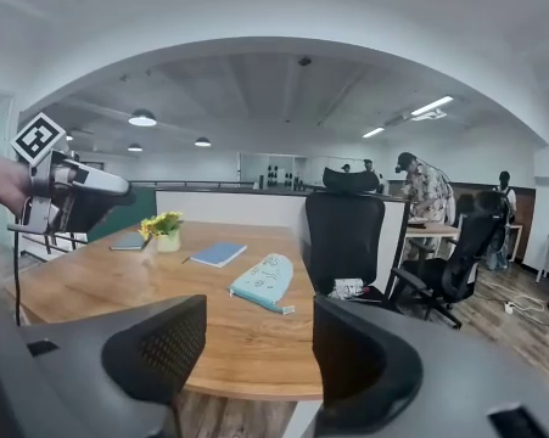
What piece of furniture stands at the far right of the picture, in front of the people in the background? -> It is a black office chair.
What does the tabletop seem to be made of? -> The tabletop seems to be made of wood.
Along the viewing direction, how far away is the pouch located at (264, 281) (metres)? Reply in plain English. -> The camera sees the pouch located at (264, 281) at a depth of 0.49 metres.
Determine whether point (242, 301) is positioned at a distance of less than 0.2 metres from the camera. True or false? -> false
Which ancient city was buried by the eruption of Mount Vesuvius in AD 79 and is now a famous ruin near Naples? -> The city was Pompeii.
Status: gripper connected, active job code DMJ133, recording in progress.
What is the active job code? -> The active job code is DMJ133.
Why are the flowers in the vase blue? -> They aren't blue; they're yellow.
